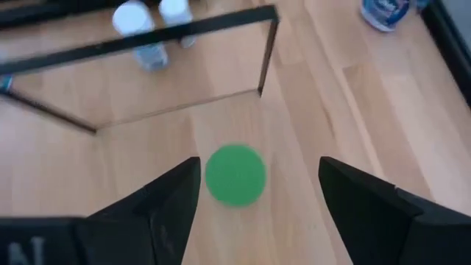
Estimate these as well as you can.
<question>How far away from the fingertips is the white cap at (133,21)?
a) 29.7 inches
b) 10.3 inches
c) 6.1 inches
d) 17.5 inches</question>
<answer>b</answer>
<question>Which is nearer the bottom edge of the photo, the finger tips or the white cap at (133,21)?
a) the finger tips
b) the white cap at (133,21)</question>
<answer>a</answer>
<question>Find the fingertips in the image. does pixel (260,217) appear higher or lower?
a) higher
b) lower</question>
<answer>b</answer>
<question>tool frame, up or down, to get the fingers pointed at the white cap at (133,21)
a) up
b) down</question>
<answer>a</answer>
